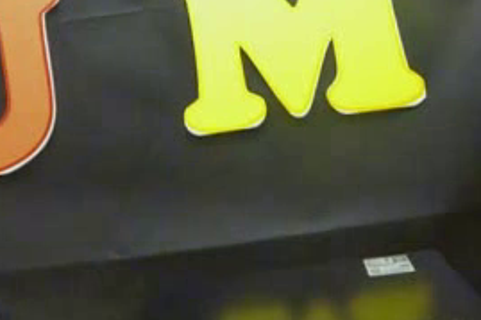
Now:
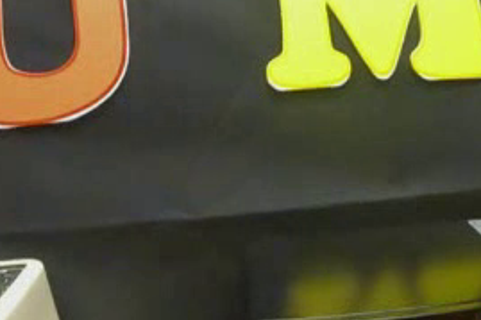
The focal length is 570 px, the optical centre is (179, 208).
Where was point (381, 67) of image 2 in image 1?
[297, 105]
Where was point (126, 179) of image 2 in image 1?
[61, 223]
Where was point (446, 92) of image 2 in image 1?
[367, 123]
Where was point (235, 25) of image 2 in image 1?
[154, 74]
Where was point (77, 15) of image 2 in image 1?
[8, 74]
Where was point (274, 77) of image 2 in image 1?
[192, 123]
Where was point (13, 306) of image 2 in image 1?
out of view
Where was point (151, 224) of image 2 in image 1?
[87, 263]
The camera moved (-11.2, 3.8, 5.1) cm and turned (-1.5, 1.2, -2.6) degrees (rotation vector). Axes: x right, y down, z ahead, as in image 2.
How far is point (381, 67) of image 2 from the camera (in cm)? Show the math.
In image 1: (297, 105)
Lens distortion: too large to triangulate
Depth by eye ≈ 69.6 cm
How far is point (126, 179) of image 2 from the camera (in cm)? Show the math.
In image 1: (61, 223)
Lens distortion: small
Corrected for the turn = (61, 223) rotated by (1.5, -1.2, 2.6) degrees = (48, 202)
Shift in x = 48 − 126 = -78 px
Pixels from centre = 48 − 179 = -131 px
Depth = (focal length × move right − pixels from centre × move ahead) ÷ shift = (570 × (-11.2) − (-131) × 5.1) ÷ (-78) = (-6384 − (-668.1)) ÷ (-78) = -5715.9 ÷ (-78) = 73.3 cm
